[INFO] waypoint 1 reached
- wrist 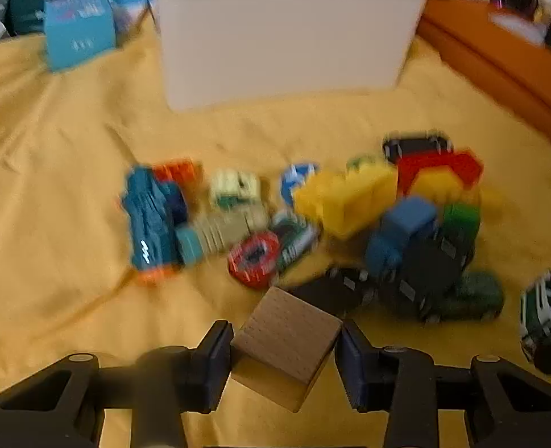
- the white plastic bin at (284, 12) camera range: 31.1 cm
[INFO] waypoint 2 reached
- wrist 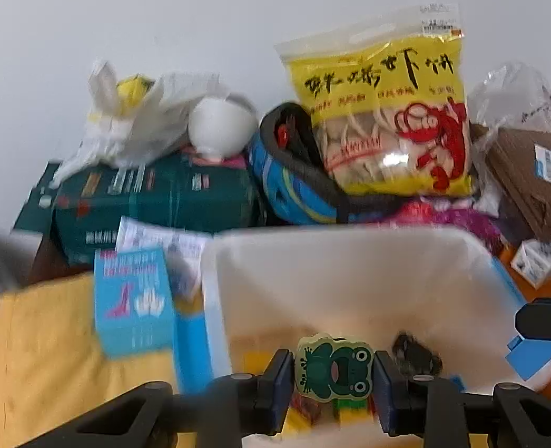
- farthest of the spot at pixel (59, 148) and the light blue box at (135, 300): the spot at pixel (59, 148)
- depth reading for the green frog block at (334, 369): 13.2 cm
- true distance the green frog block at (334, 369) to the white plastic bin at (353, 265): 23.9 cm
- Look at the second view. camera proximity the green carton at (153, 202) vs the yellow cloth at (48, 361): the yellow cloth
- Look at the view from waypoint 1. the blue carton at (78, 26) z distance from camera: 38.7 cm
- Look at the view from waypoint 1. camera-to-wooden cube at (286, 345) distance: 12.6 cm
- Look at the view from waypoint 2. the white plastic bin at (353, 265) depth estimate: 36.5 cm
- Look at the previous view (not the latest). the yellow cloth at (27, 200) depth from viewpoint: 25.5 cm
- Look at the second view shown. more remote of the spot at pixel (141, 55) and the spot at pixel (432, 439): the spot at pixel (141, 55)
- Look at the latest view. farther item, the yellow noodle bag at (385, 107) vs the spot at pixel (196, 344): the yellow noodle bag at (385, 107)
